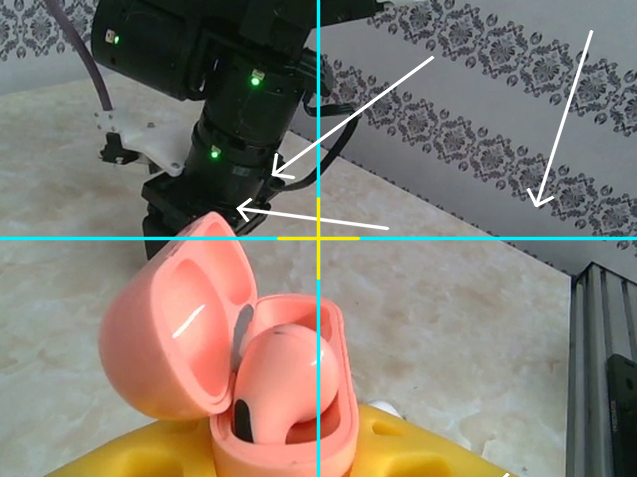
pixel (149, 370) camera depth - 6 centimeters
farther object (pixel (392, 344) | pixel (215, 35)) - Pixel (392, 344)
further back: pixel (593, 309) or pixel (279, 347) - Pixel (593, 309)
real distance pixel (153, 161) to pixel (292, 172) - 30 centimeters
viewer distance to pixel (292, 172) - 65 centimeters
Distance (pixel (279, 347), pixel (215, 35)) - 25 centimeters
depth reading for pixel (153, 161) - 36 centimeters
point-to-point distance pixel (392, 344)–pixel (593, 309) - 32 centimeters
